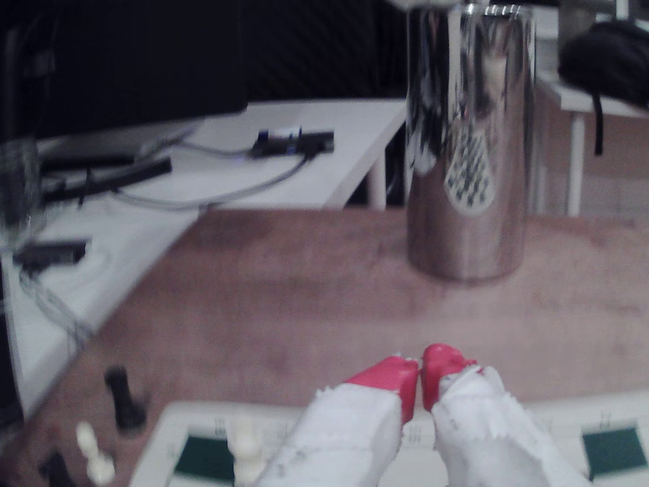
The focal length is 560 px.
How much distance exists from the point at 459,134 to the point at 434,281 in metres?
0.117

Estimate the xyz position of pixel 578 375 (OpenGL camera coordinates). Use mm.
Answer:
(155, -82, -306)

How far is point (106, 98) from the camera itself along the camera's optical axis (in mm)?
662

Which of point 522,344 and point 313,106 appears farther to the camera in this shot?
point 313,106

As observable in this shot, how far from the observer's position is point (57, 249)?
0.523 metres

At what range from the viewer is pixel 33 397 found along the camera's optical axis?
1.157ft

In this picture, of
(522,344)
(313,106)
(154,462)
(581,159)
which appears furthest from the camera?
(581,159)

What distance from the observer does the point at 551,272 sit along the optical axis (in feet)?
1.369

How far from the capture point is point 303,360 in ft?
1.149

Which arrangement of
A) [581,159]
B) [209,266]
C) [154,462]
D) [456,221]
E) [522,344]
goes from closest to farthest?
[154,462], [522,344], [456,221], [209,266], [581,159]

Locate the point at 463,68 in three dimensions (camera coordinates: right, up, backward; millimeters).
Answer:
(90, 117, -345)

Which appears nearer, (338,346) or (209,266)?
(338,346)

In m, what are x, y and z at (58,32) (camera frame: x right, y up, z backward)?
(-0.381, 0.295, -0.623)

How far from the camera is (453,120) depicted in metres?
0.364

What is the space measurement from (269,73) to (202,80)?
21.97 inches

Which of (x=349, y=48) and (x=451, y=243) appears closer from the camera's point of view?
(x=451, y=243)

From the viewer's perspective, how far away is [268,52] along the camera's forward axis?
116.6 centimetres

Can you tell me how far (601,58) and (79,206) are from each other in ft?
3.628

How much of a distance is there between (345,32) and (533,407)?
1030 mm

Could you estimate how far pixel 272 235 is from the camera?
20.37 inches

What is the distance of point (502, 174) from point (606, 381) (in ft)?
0.540

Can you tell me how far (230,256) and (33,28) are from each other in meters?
0.489

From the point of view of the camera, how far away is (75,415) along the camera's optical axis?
1.002 feet
